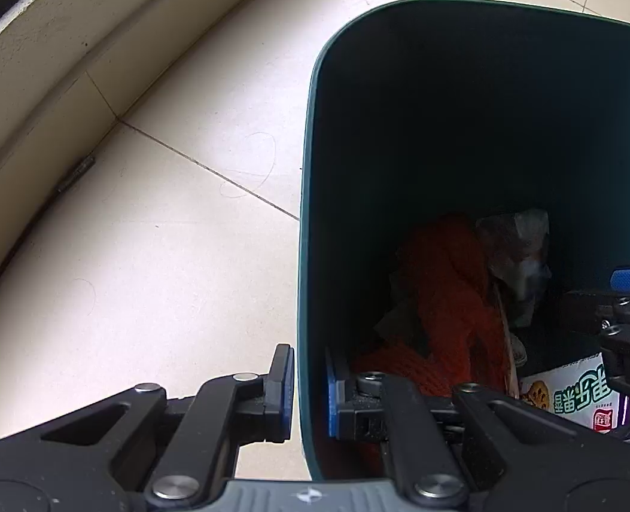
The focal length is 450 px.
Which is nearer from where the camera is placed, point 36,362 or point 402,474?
point 402,474

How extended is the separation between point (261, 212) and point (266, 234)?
0.026 m

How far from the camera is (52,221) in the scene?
47.4cm

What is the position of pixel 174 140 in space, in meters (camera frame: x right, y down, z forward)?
(-0.172, -0.140, 0.509)

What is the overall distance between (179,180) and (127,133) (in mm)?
107

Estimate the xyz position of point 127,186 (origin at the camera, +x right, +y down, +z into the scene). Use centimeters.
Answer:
(-22.2, -8.1, 48.8)

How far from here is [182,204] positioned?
18.95 inches

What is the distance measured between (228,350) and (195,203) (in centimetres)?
17.0

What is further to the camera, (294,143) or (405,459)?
(294,143)

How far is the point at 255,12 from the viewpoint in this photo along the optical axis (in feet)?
1.928

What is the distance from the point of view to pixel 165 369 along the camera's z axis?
1.374 ft

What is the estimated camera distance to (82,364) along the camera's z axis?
42.5 centimetres

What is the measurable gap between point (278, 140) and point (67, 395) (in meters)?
0.376

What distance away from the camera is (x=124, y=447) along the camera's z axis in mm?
73

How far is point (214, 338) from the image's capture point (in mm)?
427

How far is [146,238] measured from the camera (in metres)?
0.469

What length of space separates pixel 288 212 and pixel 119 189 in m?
0.207

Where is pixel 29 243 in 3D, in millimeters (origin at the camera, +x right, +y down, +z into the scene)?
(-350, -13, 465)

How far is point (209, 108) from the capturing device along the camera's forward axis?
525mm

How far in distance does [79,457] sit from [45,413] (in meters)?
0.452

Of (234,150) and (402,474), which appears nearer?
(402,474)
